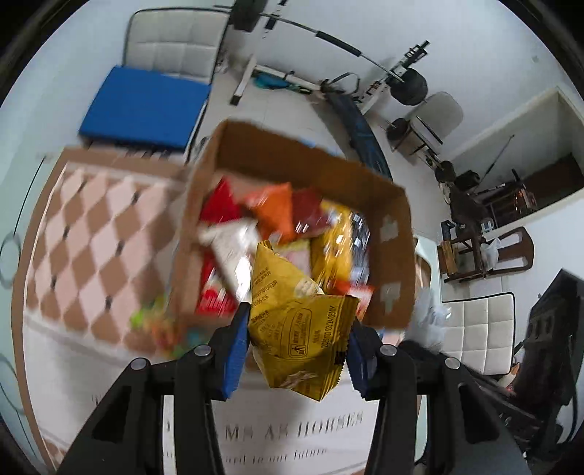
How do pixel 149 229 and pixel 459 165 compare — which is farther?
pixel 459 165

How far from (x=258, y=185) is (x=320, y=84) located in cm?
177.7

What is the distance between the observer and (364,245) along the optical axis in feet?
1.301

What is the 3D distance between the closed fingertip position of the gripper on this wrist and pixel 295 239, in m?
0.200

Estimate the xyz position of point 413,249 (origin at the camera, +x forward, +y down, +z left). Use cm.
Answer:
(33.1, -0.4, -19.8)

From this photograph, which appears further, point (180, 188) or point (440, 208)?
point (440, 208)

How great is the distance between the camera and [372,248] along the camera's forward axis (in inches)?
15.99

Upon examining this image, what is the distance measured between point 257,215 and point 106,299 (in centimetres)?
25.0

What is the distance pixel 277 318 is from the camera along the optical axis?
0.099m

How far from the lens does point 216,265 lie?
27.6 centimetres

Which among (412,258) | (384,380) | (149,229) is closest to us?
(384,380)

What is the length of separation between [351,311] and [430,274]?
1.782 feet

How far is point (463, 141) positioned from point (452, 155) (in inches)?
10.53

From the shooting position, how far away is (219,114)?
125.7cm

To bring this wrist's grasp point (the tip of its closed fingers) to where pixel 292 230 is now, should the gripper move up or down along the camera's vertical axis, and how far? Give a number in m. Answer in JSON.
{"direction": "up", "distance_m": 0.065}

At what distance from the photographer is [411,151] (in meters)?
2.011

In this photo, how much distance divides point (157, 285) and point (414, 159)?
8.376ft

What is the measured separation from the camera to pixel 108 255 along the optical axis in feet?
0.769

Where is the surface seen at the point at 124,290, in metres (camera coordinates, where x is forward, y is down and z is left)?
(0.236, 0.051, 0.226)

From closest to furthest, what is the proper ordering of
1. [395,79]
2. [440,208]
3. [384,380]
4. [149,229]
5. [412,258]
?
[384,380]
[149,229]
[412,258]
[395,79]
[440,208]

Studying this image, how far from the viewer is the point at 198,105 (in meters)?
0.600

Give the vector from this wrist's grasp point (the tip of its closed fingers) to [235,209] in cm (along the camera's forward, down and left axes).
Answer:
(16.7, -9.3, 7.8)

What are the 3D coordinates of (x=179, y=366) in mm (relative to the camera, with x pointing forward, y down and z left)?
(62, 39, 39)

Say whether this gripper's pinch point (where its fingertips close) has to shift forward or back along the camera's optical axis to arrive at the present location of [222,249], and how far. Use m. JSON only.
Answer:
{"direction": "forward", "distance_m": 0.129}

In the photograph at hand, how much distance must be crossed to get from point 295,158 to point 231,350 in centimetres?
29.2

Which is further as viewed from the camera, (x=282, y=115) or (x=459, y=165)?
(x=459, y=165)

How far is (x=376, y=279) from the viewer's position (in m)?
0.386
